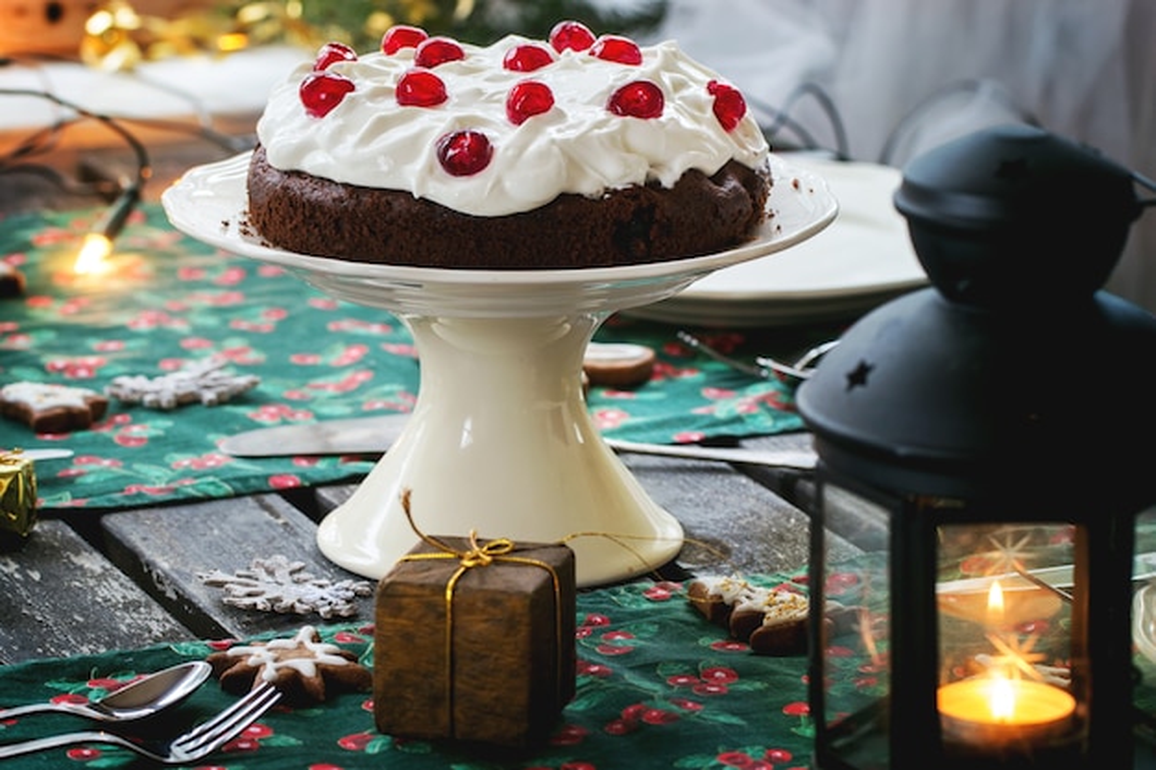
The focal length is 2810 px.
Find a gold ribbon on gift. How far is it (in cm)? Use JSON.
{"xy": [466, 565], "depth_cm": 100.5}
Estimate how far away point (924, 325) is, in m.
0.915
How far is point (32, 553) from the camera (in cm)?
119.2
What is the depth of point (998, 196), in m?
0.894
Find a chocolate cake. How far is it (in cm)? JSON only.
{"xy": [506, 156], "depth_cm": 106.9}
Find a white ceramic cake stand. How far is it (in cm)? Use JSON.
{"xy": [495, 386], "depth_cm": 116.4}
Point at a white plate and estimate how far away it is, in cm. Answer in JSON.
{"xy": [815, 263], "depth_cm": 151.0}
